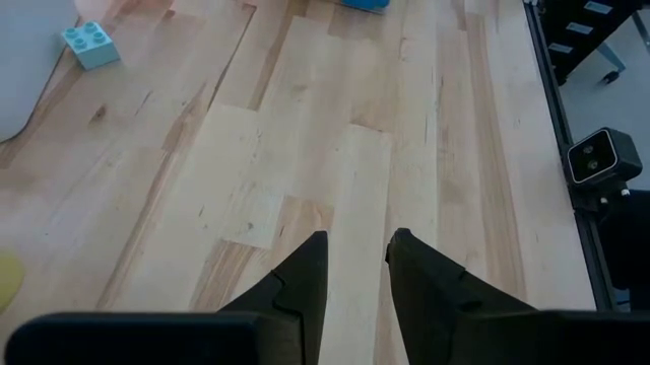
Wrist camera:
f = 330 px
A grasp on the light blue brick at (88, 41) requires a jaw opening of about 32 millimeters.
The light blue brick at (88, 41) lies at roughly 293 millimeters from the camera.
